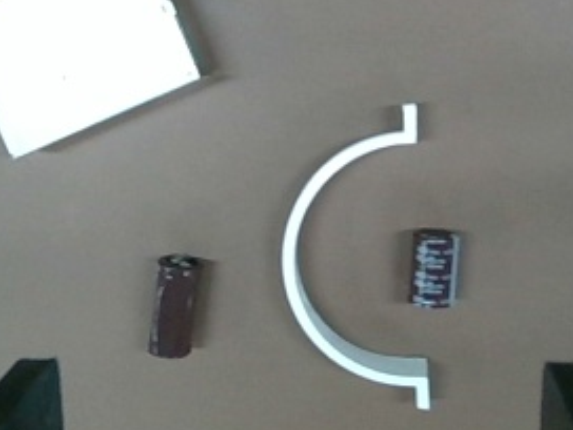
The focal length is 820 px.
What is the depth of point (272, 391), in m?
0.557
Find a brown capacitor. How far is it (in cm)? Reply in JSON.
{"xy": [180, 268], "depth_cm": 52.9}
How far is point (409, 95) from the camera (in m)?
0.541
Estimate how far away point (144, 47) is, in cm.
50.3
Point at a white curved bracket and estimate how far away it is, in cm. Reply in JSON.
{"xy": [399, 372], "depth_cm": 53.4}
